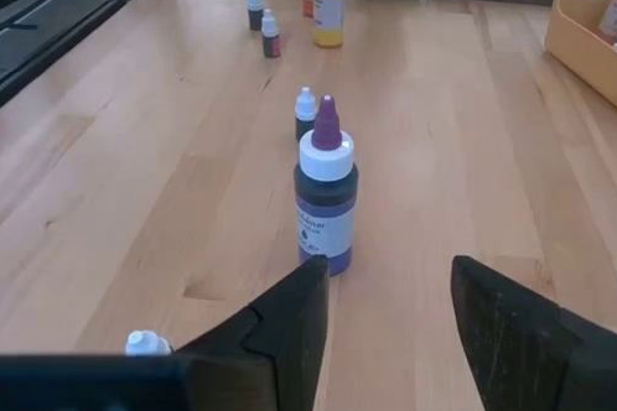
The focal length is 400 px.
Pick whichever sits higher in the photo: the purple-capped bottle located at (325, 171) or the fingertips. the purple-capped bottle located at (325, 171)
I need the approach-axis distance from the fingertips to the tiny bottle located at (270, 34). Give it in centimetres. 36.8 cm
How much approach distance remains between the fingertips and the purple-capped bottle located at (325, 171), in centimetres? 9.5 cm
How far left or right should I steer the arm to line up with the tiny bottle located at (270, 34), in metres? left by 0.099 m
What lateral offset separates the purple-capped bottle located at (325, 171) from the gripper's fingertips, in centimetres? left by 2.5 cm
